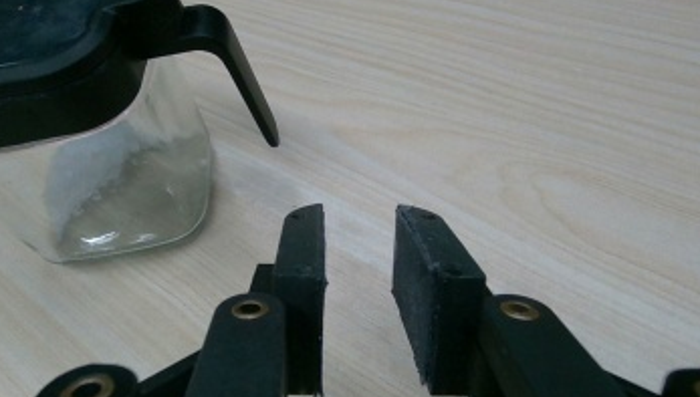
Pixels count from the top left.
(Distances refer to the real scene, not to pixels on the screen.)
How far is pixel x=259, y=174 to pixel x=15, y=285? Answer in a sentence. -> That's roughly 10.9 centimeters.
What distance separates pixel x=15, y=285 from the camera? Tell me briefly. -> About 16.6 centimeters.
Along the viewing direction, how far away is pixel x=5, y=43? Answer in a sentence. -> I'd say 11.0 centimeters.
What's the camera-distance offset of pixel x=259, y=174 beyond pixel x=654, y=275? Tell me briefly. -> by 4.0 centimeters
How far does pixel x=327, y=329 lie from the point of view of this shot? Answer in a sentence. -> The depth is 14.9 centimeters.
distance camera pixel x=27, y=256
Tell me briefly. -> Roughly 17.4 centimeters.
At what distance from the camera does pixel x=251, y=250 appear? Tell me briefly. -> Roughly 17.0 centimeters.
